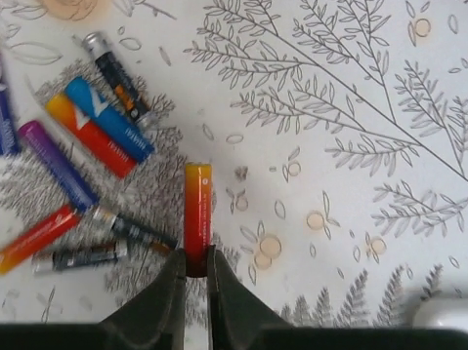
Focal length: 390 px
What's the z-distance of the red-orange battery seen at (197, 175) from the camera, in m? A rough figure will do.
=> The depth is 0.14 m.
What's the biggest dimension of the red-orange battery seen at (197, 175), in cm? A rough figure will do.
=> It's 4 cm long.
